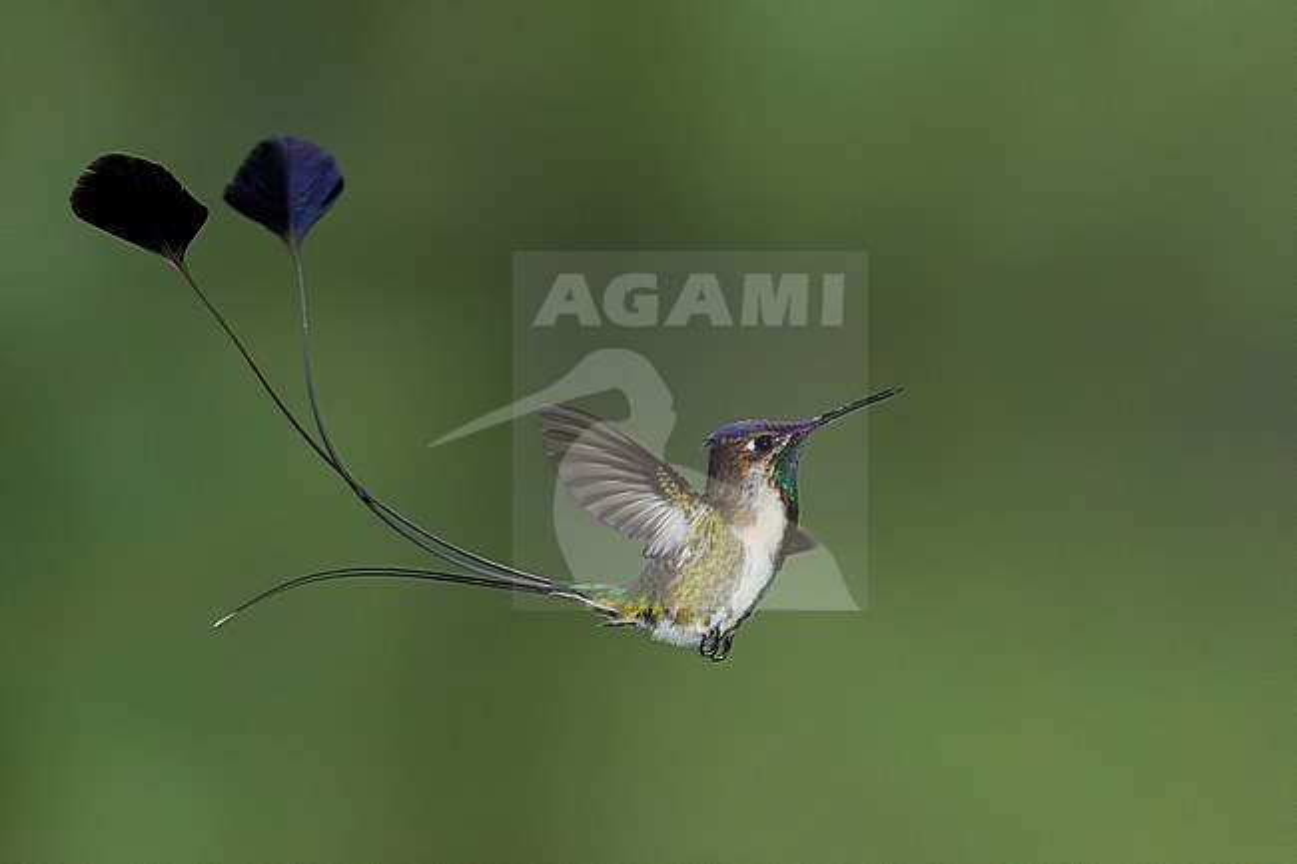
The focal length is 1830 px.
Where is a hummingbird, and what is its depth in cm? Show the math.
Location: (585, 447)
Endpoints: (82, 178), (765, 591)
Apparent size = √((765 - 82)² + (591 - 178)²) = 798 px
True size ≈ 12.2 cm
Depth = focal length · true size / apparent size = 1830 · 12.2 / 798 = 28.0 cm
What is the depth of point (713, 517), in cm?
28.9
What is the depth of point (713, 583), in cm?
28.7
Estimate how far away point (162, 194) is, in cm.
27.5
